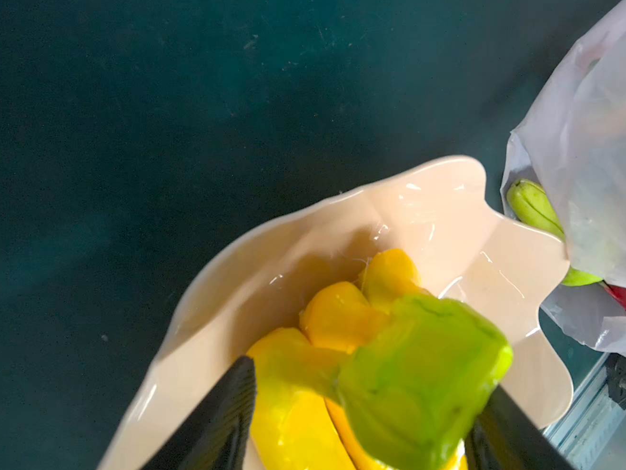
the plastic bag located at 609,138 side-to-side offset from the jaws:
Right 12.3 cm.
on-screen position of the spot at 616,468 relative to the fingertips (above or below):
Below.
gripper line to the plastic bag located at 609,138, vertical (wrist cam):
Up 4.2 cm.
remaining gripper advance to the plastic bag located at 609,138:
8.8 cm.
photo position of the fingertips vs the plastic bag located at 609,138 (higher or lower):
Lower.
